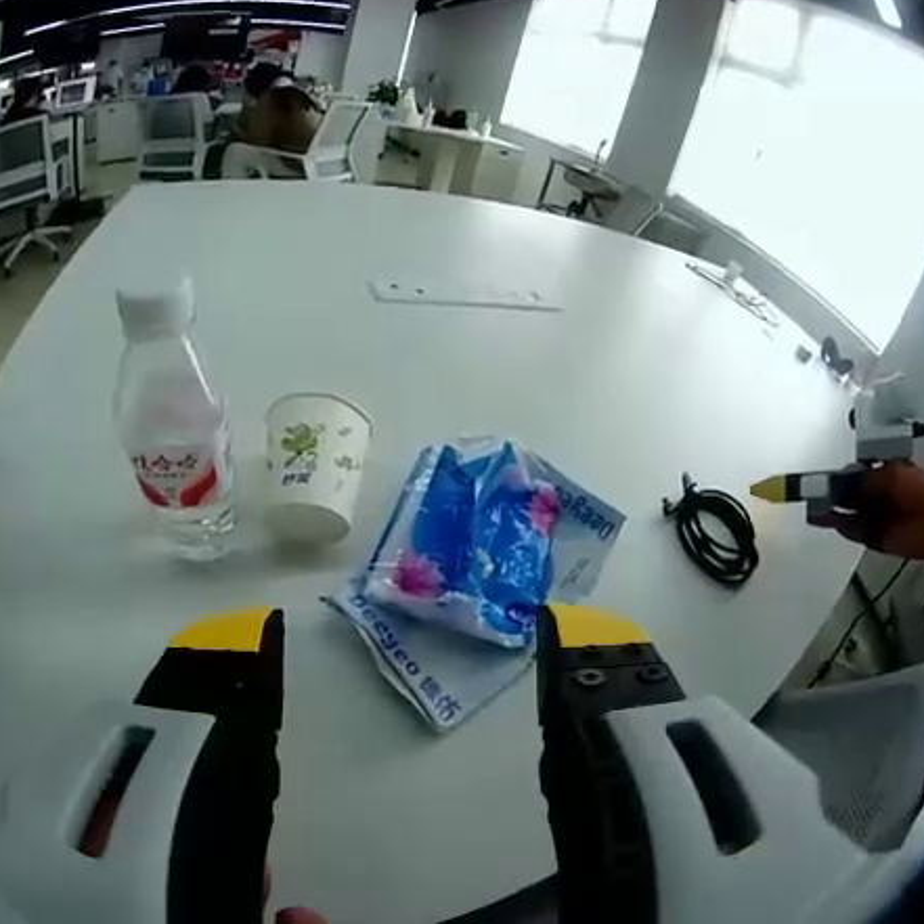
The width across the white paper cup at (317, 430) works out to six centimetres.
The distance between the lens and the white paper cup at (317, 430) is twenty-six centimetres.
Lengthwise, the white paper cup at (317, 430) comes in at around nine centimetres.
